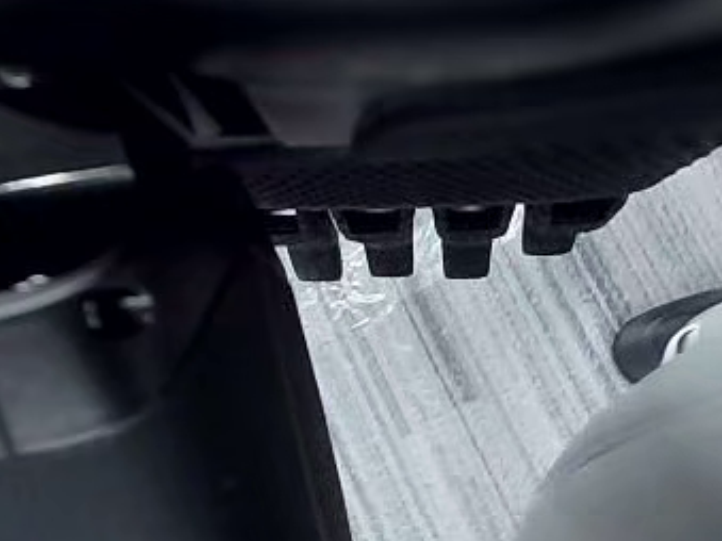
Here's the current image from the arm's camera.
Do you think the spot at column 524, row 367 or the spot at column 290, row 405 is closer to the camera?
The spot at column 290, row 405.
How far would I have to move to get from the spot at column 290, row 405 to the spot at column 524, row 373 in a straight line?
0.537 m.
Looking at this photo, what's the depth of the spot at column 122, row 452?
0.047 m.
Estimate the depth separation of the spot at column 524, row 373 relative to the spot at column 99, row 339.
0.524 m.
